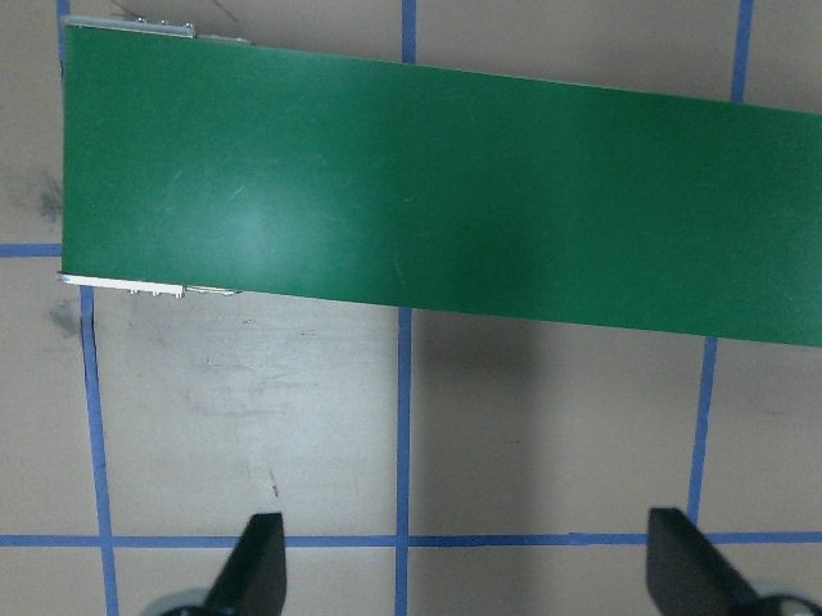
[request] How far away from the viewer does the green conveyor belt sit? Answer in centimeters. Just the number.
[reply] 36.8
